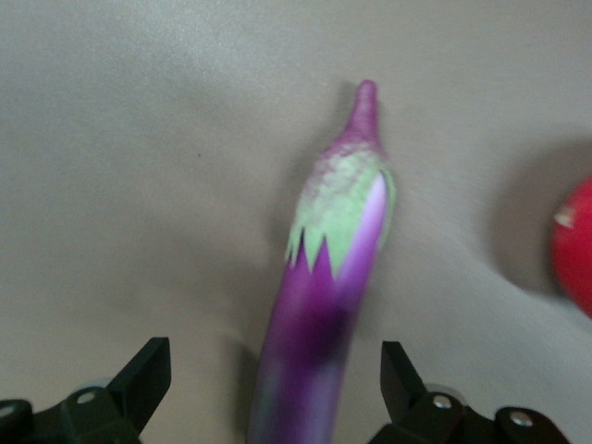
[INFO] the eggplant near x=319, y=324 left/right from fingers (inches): right 0.7
